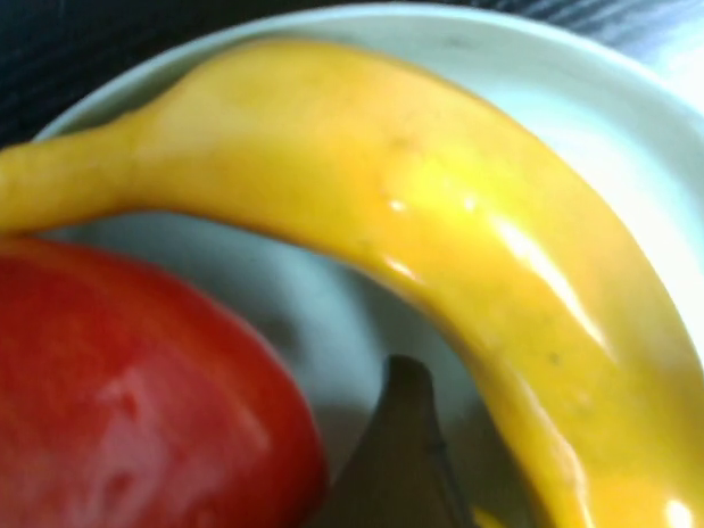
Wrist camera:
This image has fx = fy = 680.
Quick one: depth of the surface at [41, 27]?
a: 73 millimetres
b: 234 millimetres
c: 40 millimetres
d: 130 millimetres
d: 130 millimetres
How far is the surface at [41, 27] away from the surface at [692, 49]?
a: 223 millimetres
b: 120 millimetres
b: 120 millimetres
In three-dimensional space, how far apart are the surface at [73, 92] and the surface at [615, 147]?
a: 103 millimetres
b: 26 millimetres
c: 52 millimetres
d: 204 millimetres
a: 103 millimetres
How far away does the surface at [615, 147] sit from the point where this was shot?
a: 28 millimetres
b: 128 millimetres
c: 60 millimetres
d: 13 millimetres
b: 128 millimetres
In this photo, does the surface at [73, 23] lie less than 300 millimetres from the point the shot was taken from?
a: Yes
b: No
a: Yes
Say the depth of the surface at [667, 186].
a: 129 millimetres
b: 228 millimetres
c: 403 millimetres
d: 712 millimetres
a: 129 millimetres
